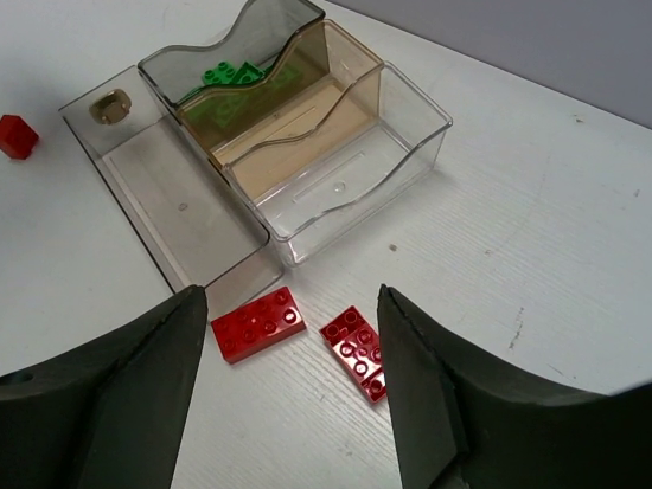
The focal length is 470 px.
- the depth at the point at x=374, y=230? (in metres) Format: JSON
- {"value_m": 0.385}
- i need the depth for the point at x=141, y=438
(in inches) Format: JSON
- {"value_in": 3.7}
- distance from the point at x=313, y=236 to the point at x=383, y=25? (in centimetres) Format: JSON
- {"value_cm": 28.1}
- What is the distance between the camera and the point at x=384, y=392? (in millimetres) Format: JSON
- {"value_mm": 312}
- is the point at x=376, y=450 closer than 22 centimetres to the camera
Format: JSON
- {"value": false}
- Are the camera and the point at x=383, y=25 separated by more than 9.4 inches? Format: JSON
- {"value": true}
